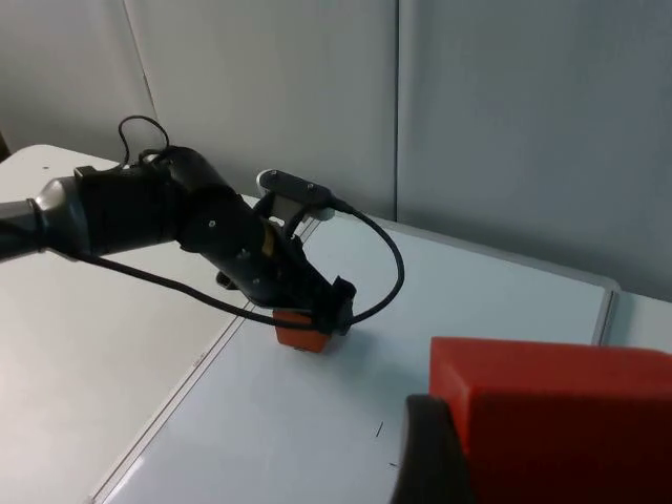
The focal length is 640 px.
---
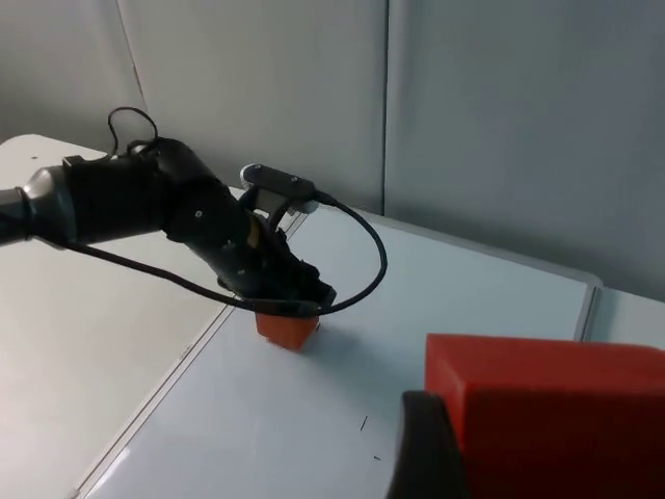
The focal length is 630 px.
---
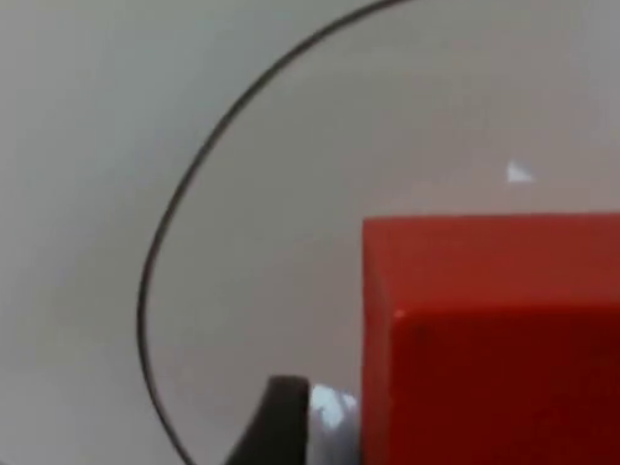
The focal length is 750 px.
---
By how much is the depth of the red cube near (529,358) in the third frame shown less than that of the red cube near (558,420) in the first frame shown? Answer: 2.3 centimetres
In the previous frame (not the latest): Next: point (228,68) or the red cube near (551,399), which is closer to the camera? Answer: the red cube near (551,399)
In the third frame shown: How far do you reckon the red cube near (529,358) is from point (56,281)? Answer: 8.2 centimetres
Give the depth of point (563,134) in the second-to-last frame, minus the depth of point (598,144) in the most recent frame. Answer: 56.3 centimetres
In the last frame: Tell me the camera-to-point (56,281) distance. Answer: 12.5 centimetres
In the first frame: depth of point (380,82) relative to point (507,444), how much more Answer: 65.3 centimetres
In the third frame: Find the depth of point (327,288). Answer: 12.5 centimetres
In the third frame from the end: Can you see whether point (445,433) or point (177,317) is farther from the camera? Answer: point (177,317)
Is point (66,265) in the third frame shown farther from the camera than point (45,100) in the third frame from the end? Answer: nope
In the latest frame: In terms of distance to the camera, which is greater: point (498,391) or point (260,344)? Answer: point (260,344)
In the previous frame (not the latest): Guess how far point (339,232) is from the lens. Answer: 83.5 centimetres
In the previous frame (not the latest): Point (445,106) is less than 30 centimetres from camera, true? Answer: nope
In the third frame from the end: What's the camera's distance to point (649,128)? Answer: 64.3 centimetres
